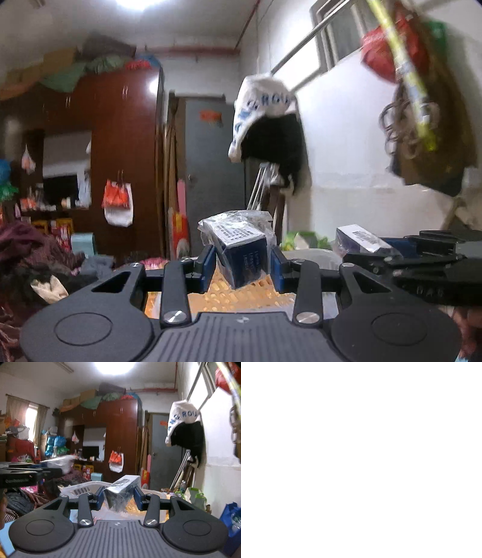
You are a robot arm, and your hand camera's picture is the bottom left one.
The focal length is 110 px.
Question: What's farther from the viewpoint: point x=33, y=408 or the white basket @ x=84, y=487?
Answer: point x=33, y=408

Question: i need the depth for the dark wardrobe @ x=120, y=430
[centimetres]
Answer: 257.3

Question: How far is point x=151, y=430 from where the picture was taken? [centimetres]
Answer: 264.8

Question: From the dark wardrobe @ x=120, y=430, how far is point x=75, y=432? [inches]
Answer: 60.5

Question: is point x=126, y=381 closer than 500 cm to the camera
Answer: yes

